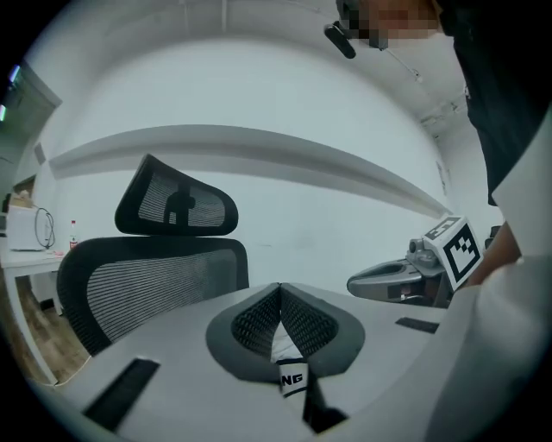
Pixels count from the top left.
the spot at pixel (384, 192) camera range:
31.4 inches
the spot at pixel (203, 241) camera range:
13.7 inches
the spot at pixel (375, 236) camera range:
29.6 inches
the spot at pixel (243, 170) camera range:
23.6 inches
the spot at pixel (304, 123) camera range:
19.8 inches
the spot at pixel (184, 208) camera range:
11.1 inches
